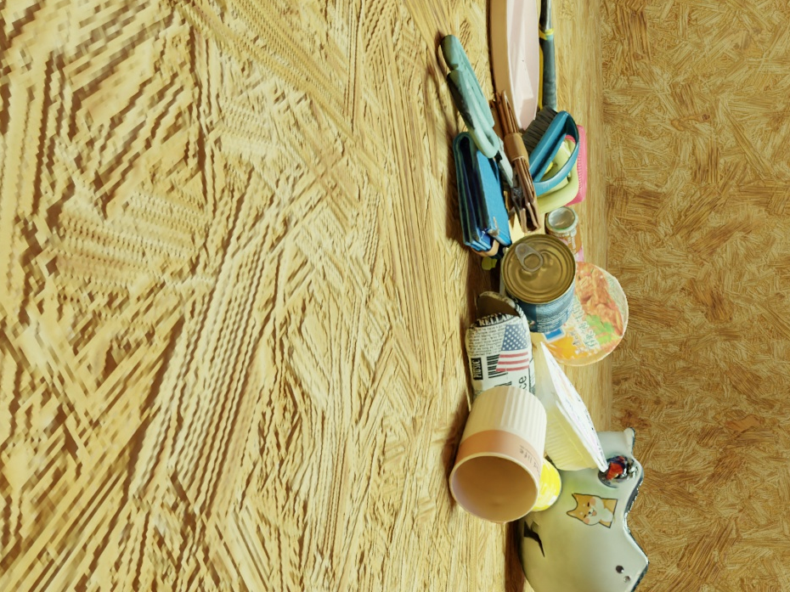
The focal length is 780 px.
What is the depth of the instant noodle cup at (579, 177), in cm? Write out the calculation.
Edge pixels: (585, 130), (542, 215)
Physical size parallel to the image plane ≈ 17.0 cm
Apparent size = √((585 − 542)² + (215 − 130)²) = 95 px
Distance = focal length × physical size ÷ apparent size = 780 × 17.0 ÷ 95 = 139.6 cm
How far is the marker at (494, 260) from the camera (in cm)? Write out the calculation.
Edge pixels: (510, 224), (482, 268)
Physical size parallel to the image plane ≈ 6.0 cm
Apparent size = √((510 − 482)² + (268 − 224)²) = 52 px
Distance = focal length × physical size ÷ apparent size = 780 × 6.0 ÷ 52 = 90.0 cm
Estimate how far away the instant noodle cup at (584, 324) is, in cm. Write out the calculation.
Edge pixels: (614, 277), (560, 363)
Physical size parallel to the image plane ≈ 15.2 cm
Apparent size = √((614 − 560)² + (363 − 277)²) = 102 px
Distance = focal length × physical size ÷ apparent size = 780 × 15.2 ÷ 102 = 116.2 cm
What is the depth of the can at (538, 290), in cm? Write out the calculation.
Edge pixels: (538, 234), (538, 332)
Physical size parallel to the image plane ≈ 10.5 cm
Apparent size = 332 − 234 = 98 px
Distance = focal length × physical size ÷ apparent size = 780 × 10.5 ÷ 98 = 83.6 cm
